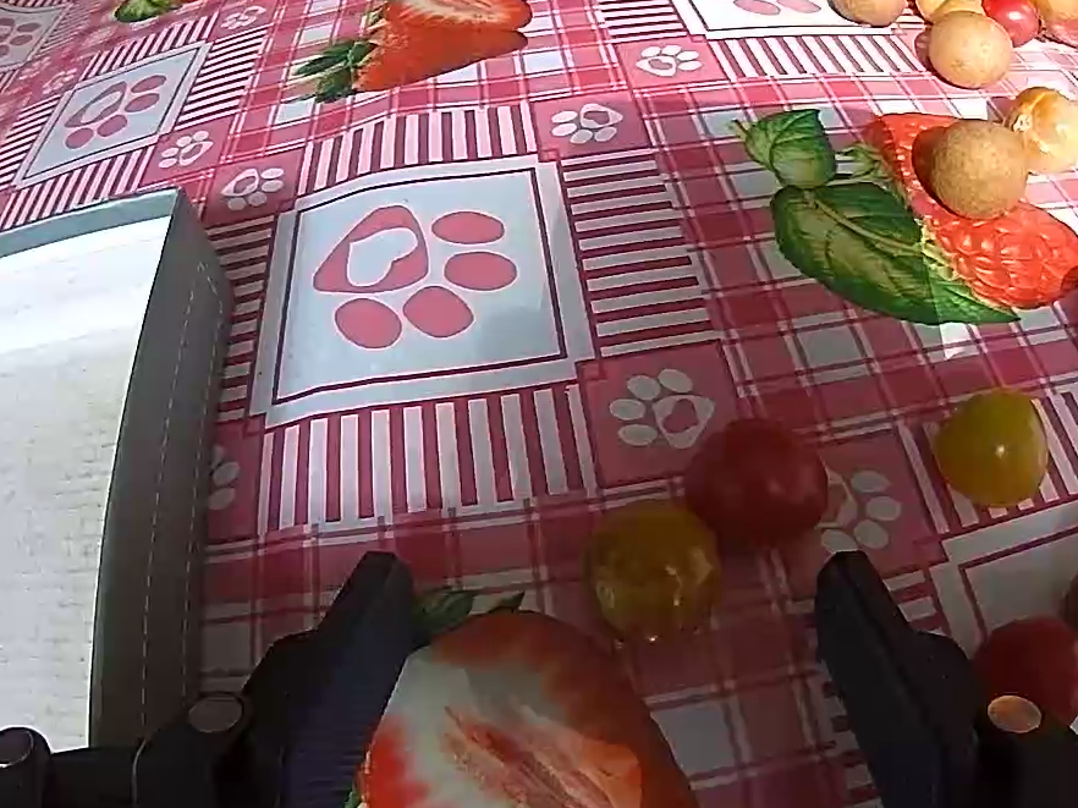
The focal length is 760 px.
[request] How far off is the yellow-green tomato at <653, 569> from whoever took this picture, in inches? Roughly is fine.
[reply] about 4 inches
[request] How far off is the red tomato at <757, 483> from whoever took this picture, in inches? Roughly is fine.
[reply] about 5 inches
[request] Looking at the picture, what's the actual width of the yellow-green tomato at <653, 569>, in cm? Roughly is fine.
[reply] about 2 centimeters
